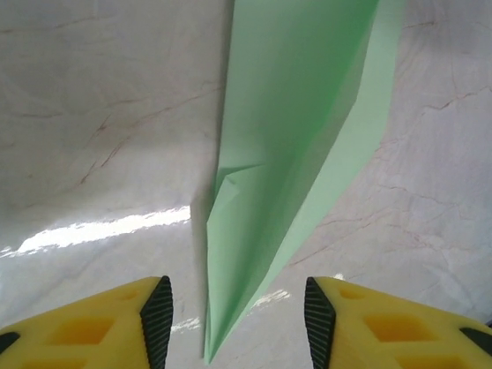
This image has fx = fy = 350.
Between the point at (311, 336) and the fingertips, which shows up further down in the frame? In the frame, the point at (311, 336) appears further down.
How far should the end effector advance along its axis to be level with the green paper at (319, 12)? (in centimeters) The forward offset of the green paper at (319, 12) from the gripper's fingertips along the approach axis is 8.6 centimeters.
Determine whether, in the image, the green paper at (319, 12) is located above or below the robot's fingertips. The green paper at (319, 12) appears above the robot's fingertips in the image.
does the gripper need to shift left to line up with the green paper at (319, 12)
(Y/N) N
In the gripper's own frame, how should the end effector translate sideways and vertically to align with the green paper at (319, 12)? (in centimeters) The sideways and vertical offset from the gripper's axis to the green paper at (319, 12) is 3.4 centimeters to the right and 6.6 centimeters up.
